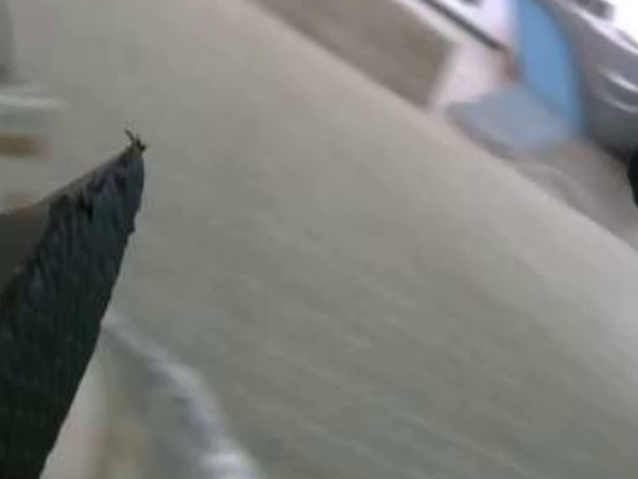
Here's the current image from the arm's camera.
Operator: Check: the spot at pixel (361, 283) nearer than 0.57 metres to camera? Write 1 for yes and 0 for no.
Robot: 0
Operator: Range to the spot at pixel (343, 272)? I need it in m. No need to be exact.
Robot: Close to 1.37 metres.
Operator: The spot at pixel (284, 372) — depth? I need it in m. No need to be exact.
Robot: It's roughly 1.01 metres from the lens.
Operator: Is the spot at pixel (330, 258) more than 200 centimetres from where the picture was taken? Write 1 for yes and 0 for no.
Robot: 0
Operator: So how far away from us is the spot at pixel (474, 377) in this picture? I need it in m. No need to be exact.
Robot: About 1.37 metres from the camera.
